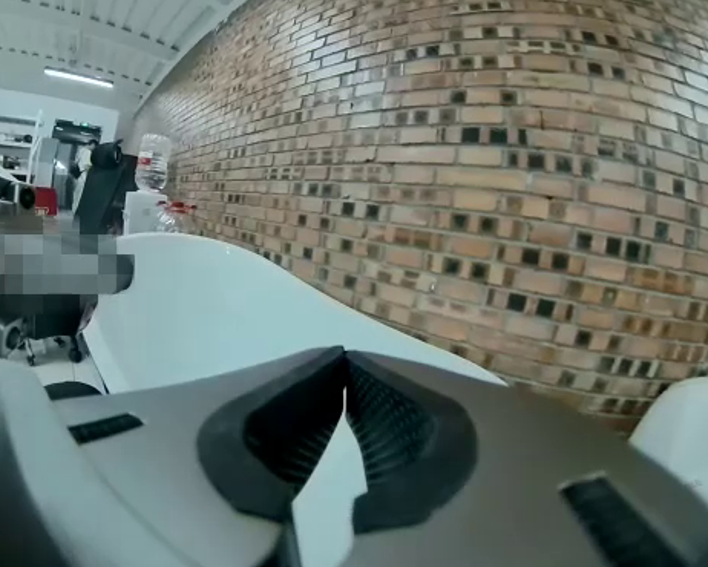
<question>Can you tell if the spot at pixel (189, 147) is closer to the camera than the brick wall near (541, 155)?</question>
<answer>no</answer>
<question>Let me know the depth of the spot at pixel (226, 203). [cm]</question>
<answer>~105.0 centimeters</answer>
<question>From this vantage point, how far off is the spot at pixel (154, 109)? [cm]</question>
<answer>~182.3 centimeters</answer>
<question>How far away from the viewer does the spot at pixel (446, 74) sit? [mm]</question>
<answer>~465 millimeters</answer>
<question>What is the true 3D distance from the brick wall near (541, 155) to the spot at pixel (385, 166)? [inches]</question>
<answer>~16.6 inches</answer>
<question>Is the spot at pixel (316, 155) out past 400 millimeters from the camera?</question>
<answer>yes</answer>
